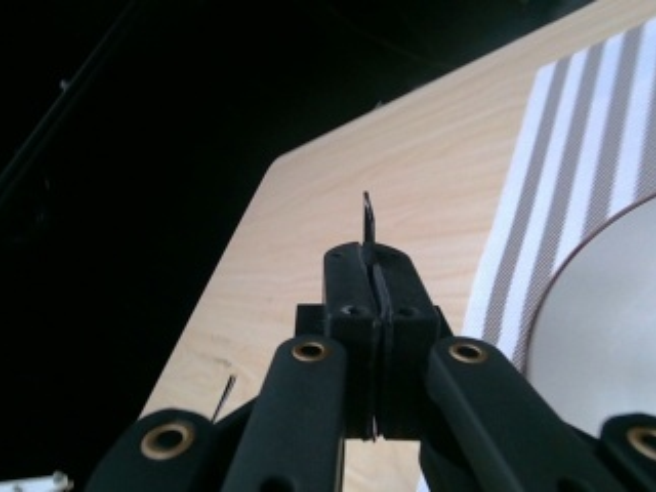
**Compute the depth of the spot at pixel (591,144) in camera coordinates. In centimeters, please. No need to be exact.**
approx. 27 centimeters

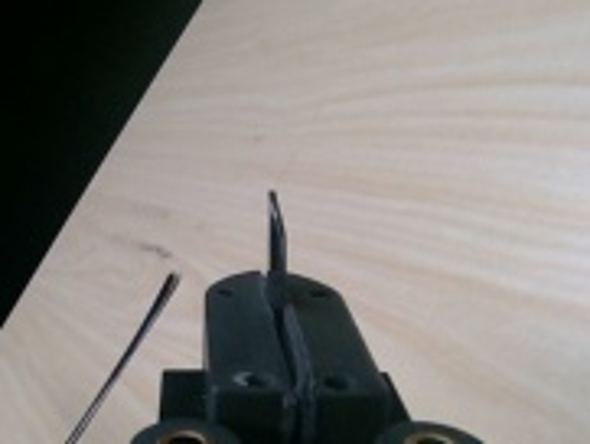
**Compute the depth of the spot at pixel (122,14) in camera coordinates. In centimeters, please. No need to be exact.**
approx. 115 centimeters

